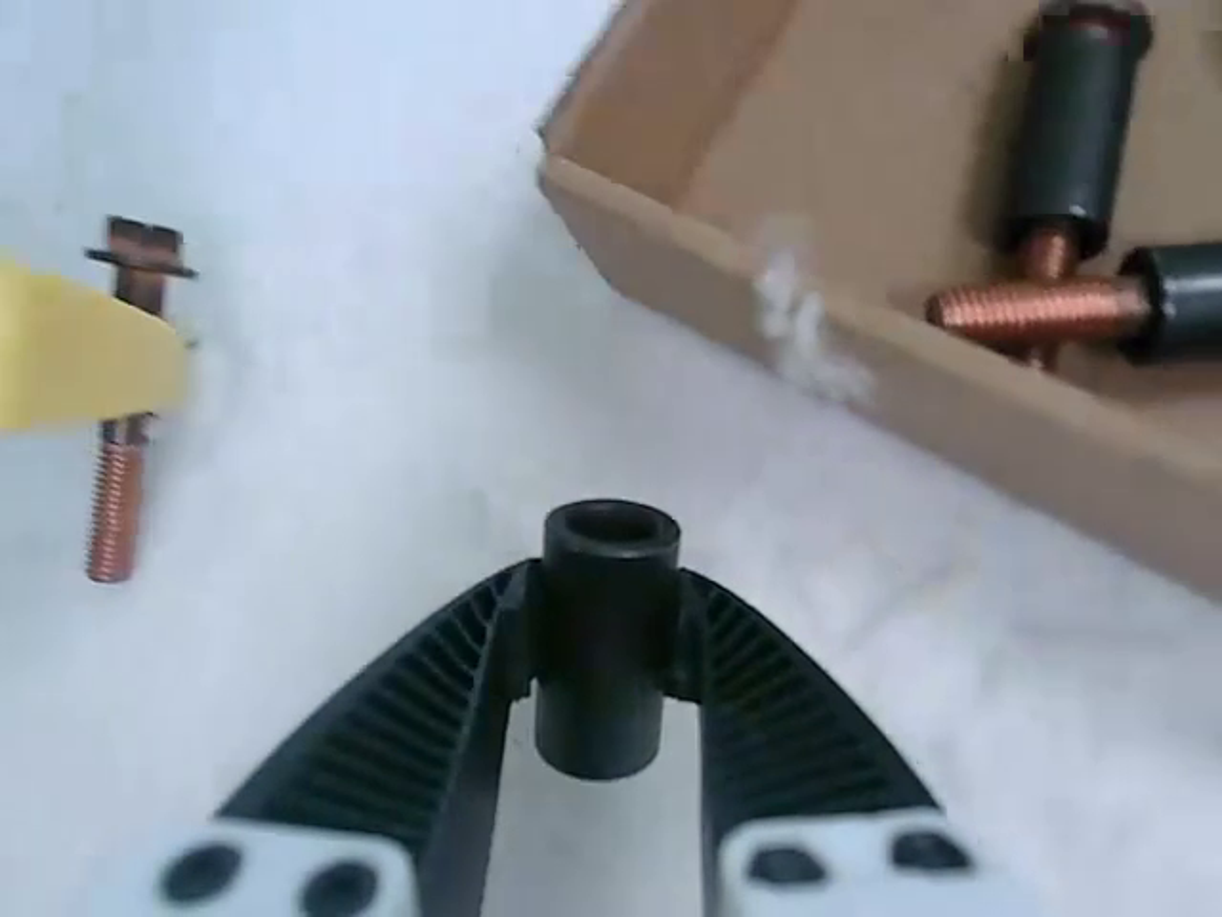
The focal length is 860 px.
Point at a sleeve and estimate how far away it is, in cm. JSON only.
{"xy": [608, 640], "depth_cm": 11.6}
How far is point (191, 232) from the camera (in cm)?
21.3
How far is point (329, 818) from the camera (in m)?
0.081
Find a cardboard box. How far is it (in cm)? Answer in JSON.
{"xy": [917, 409], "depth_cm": 13.7}
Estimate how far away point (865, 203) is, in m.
0.169
